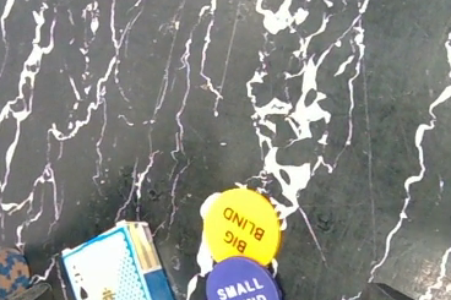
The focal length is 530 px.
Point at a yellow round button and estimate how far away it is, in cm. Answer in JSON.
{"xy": [243, 223], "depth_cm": 29.8}
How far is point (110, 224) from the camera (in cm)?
36.2
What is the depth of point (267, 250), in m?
0.29
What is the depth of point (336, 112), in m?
0.27
